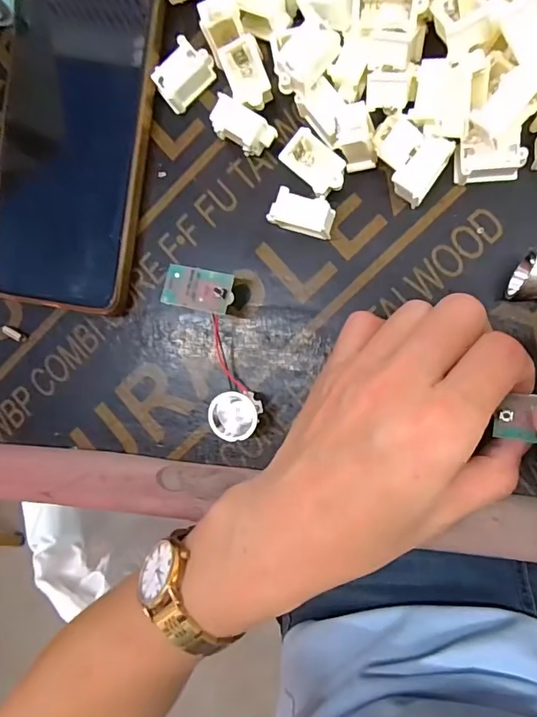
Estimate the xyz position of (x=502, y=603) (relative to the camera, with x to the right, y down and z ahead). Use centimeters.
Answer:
(17.6, 18.2, 32.3)

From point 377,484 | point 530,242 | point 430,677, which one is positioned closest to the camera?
point 377,484

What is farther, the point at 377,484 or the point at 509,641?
the point at 509,641

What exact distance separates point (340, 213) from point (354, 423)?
0.107m

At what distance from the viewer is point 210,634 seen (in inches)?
7.27

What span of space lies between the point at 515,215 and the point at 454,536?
0.481 ft

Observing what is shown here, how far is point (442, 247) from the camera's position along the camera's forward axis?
207 mm

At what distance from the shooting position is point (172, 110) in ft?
0.786

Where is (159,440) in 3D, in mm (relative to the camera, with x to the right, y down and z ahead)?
(-55, 43, 242)

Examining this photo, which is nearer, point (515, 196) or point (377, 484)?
point (377, 484)

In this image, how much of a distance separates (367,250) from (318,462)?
0.105 metres

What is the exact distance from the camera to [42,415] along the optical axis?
26.0cm

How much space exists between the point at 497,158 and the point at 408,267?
5.6 cm

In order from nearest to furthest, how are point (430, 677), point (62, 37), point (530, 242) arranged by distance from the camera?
1. point (530, 242)
2. point (430, 677)
3. point (62, 37)

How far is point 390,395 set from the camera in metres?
0.159

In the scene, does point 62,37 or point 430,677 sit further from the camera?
point 62,37

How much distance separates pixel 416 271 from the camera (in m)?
0.210

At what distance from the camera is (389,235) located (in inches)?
8.42

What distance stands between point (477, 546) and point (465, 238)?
0.139 m

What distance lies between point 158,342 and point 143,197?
0.240ft

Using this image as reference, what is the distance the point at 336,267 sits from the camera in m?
0.220

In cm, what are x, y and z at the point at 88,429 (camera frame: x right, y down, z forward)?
(-9.3, 3.8, 25.2)

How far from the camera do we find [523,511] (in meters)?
0.189
